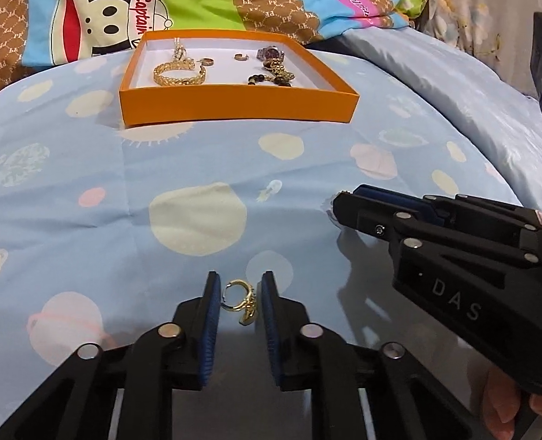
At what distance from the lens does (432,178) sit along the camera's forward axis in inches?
8.72

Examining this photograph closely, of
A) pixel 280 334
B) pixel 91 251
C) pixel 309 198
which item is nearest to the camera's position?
pixel 280 334

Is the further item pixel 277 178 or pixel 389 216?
pixel 277 178

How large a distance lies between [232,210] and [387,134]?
0.191 metres

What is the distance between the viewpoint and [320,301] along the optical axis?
13.2 cm

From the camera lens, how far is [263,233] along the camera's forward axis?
0.492 ft

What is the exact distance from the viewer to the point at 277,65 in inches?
11.07

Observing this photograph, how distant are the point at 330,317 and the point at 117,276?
108 mm

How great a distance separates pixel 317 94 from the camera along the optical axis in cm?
21.0

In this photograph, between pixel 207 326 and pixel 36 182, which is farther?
pixel 36 182

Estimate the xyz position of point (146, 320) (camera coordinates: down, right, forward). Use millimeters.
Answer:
(47, -56, 109)

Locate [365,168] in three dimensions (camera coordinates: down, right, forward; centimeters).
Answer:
(-4.0, 7.6, 20.5)

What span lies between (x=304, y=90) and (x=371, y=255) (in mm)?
140

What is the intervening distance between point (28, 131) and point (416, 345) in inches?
13.30

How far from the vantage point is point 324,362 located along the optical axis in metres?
0.066

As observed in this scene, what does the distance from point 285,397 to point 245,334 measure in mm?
35

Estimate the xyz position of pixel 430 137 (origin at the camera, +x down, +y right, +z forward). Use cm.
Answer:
(-9.5, 19.5, 27.5)

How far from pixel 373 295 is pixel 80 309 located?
15.2 centimetres

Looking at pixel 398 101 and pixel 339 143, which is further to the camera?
pixel 398 101

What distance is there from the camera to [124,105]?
0.550 ft

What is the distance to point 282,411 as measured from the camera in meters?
0.097

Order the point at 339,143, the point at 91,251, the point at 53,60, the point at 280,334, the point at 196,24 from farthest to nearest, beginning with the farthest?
the point at 196,24, the point at 53,60, the point at 339,143, the point at 91,251, the point at 280,334

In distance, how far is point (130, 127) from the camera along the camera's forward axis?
185 mm
